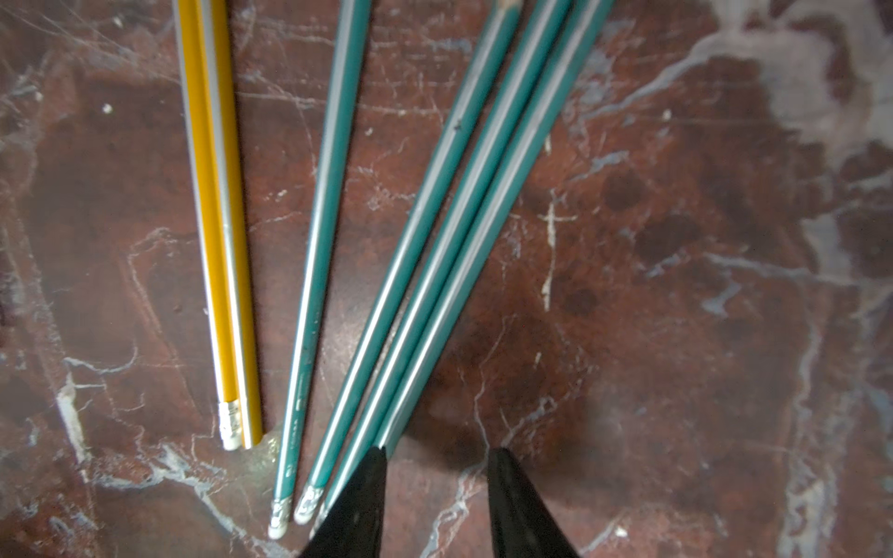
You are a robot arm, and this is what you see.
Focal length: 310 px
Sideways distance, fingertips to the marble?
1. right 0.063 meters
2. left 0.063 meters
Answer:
1
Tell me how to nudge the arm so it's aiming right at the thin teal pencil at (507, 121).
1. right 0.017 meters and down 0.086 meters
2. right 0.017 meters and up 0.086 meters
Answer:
2
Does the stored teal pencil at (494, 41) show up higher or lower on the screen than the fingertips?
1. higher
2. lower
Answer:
1
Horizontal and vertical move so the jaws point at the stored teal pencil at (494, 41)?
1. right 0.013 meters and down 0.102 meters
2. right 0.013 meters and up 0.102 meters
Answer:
2
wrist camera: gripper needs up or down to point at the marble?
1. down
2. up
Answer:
2
